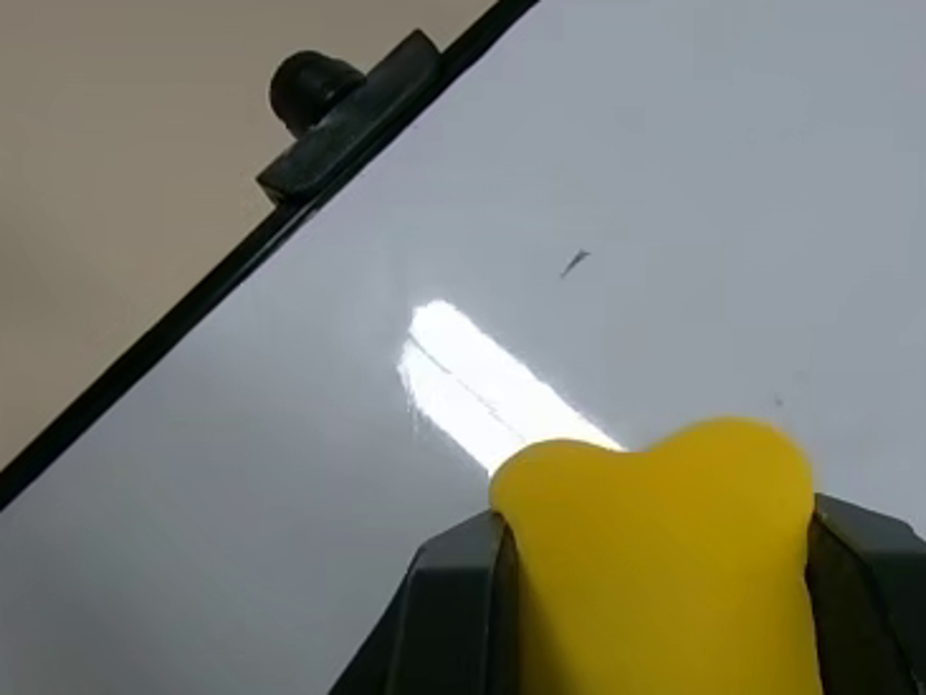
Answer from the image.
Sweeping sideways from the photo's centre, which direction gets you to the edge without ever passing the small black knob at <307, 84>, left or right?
Right.
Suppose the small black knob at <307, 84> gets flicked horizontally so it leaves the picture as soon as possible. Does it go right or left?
Left.
